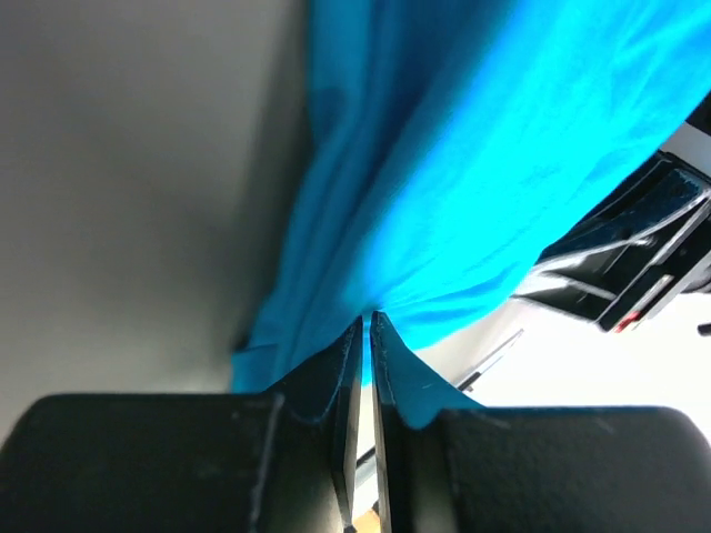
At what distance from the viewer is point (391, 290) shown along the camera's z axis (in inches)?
5.38

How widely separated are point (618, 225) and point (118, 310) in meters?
0.256

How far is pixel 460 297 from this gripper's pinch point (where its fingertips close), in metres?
0.051

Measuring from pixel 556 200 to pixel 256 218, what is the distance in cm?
12.3

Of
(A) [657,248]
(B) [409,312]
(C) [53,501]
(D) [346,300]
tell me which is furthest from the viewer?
(A) [657,248]

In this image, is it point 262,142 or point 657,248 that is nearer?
point 262,142

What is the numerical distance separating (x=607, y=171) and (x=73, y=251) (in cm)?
19.5

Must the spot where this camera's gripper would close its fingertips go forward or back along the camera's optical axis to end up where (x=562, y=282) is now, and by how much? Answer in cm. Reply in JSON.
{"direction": "forward", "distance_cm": 11.9}

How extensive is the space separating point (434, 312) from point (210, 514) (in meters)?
0.149

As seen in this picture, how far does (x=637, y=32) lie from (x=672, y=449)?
0.449ft

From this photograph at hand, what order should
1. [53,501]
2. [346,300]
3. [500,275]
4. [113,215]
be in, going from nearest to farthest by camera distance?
[53,501] < [113,215] < [346,300] < [500,275]

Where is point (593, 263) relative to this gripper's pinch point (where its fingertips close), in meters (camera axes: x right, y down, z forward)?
(0.141, -0.021, 0.113)

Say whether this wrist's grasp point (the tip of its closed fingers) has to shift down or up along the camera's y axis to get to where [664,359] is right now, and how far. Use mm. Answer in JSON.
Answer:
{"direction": "down", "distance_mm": 143}

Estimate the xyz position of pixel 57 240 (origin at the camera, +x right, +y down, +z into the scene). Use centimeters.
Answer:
(-4.7, -0.4, 6.6)

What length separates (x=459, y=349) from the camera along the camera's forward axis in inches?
18.27

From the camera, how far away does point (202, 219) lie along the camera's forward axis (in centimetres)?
8.3

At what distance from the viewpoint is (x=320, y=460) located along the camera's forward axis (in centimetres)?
5.3

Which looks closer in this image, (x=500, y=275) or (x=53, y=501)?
(x=53, y=501)

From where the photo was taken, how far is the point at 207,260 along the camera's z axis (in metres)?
0.092

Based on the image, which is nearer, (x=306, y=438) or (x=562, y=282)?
(x=306, y=438)

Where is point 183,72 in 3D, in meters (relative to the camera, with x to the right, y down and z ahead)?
(-0.026, -0.028, 0.062)

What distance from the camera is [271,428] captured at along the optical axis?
37 mm

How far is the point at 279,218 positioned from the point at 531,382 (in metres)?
0.942

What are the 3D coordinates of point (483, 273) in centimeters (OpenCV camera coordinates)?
(5.0, 0.3, 17.6)

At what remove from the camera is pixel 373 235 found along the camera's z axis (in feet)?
0.369

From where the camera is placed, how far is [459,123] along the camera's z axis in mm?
102

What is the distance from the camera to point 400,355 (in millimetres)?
102
